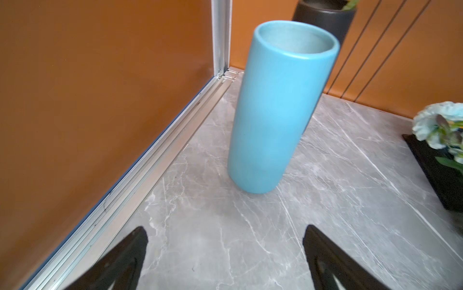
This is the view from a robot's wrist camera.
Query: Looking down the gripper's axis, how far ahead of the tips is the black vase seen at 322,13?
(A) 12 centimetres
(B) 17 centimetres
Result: B
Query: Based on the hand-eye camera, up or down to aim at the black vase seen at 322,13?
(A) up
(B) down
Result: A
